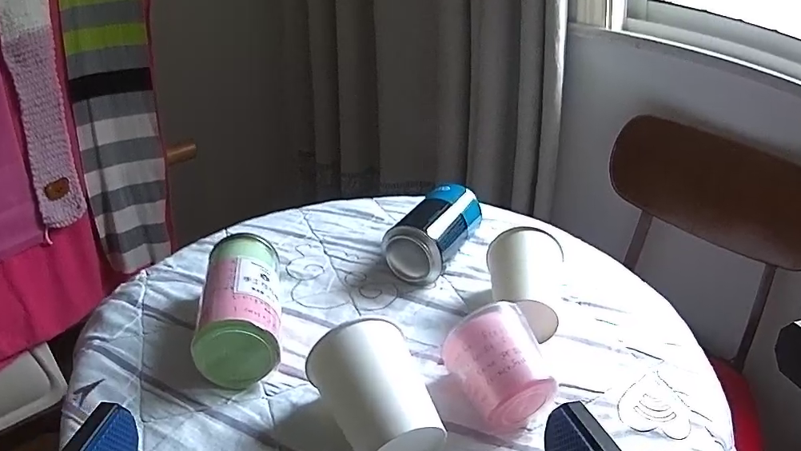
If the items were listed from top to bottom as they appear in the image, would the white paper cup at <364, 371> come after the blue can at <439, 223>?
yes
A bar sliding in from the right side of the image would reach which one last, the white paper cup at <364, 371> or the pink cup at <492, 353>?
the white paper cup
If I stand where the camera is, which way do I move my hand to go from the white paper cup at <364, 371> to the pink cup at <492, 353>, right or left?
right
If a horizontal line swept up the image from its bottom edge, which would it touch first, the white paper cup at <364, 371> or the blue can at <439, 223>?
the white paper cup
